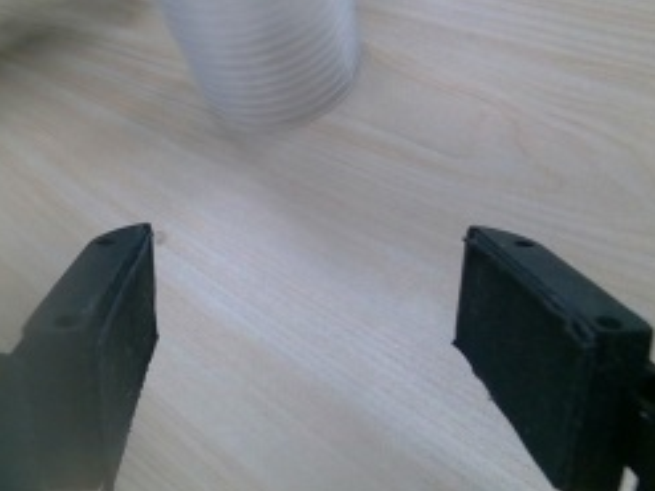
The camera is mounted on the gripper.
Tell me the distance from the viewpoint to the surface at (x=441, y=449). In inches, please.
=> 6.1 inches.
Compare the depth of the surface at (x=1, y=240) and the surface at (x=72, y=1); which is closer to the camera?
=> The surface at (x=1, y=240).
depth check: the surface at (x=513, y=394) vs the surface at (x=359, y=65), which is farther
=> The surface at (x=359, y=65).
